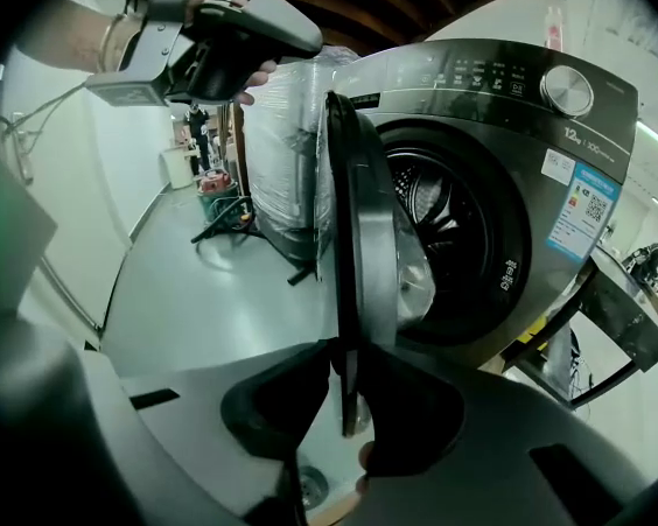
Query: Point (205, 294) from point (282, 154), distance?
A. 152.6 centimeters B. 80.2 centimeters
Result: B.
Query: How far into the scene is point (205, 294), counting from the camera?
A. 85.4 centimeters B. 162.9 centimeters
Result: A.
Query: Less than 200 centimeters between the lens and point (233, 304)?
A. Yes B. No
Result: A.
